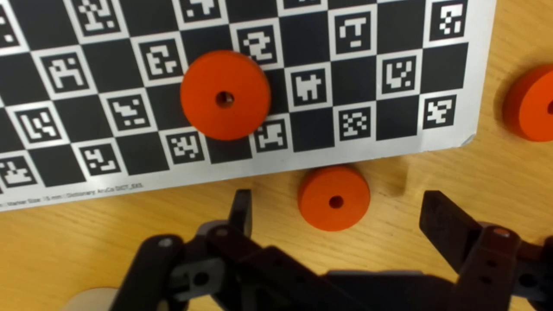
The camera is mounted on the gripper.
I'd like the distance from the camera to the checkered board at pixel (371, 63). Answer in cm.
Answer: 14 centimetres
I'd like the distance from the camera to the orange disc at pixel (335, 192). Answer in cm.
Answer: 16 centimetres
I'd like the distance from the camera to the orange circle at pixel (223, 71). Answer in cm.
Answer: 13 centimetres
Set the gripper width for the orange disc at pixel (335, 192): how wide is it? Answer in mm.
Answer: 36 millimetres
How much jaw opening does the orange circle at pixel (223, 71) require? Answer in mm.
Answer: 37 millimetres
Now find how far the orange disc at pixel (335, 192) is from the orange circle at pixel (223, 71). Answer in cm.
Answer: 8 centimetres
